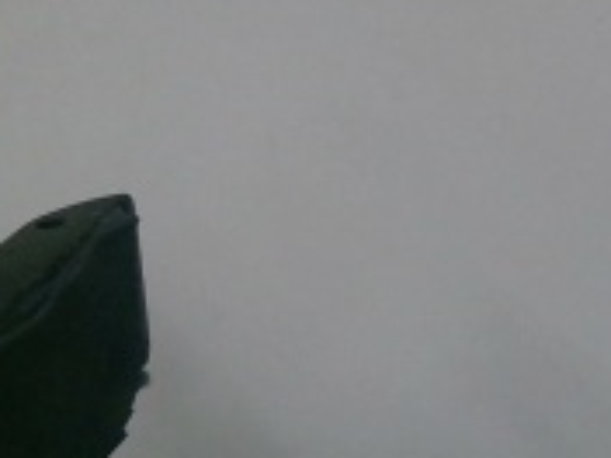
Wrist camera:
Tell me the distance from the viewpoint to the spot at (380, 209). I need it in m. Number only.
0.179
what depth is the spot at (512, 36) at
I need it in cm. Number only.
24.3
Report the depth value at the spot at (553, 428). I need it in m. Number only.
0.150
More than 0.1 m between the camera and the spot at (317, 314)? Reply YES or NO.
YES
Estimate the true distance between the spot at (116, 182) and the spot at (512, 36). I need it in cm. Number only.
14.2
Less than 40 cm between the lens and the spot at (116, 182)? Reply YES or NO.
YES
